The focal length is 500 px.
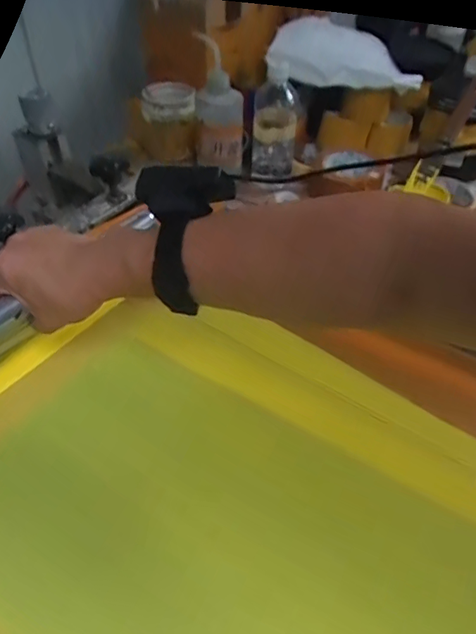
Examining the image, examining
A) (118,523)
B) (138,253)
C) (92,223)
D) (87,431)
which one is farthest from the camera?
(92,223)

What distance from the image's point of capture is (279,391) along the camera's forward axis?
464mm

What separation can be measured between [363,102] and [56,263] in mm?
613

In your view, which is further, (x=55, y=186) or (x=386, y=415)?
(x=55, y=186)

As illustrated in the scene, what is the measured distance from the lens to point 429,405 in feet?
1.514

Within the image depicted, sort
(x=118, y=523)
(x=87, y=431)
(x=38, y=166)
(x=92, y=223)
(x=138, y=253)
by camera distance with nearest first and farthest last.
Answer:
(x=138, y=253)
(x=118, y=523)
(x=87, y=431)
(x=92, y=223)
(x=38, y=166)

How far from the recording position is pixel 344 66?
0.709 meters

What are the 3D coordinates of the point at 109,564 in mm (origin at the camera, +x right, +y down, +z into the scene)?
(-96, 185, 371)

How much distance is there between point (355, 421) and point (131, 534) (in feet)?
0.698

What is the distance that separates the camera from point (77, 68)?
3.413 feet

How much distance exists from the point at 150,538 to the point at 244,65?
0.758 meters

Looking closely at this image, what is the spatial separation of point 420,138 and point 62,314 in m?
0.665

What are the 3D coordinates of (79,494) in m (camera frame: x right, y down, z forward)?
(-0.128, 0.144, 0.403)

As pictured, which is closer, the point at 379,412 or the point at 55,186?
the point at 379,412

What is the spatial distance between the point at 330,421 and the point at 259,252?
202mm

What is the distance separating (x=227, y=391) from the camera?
47.5 centimetres

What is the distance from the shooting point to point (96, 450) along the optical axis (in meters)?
0.423

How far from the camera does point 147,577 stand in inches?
14.44

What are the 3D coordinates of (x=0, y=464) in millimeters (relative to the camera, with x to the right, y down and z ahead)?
(-199, 124, 418)

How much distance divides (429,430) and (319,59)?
56.0 centimetres

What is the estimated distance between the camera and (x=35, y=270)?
38.8cm

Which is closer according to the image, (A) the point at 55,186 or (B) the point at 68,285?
(B) the point at 68,285

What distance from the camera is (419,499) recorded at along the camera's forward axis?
412 millimetres
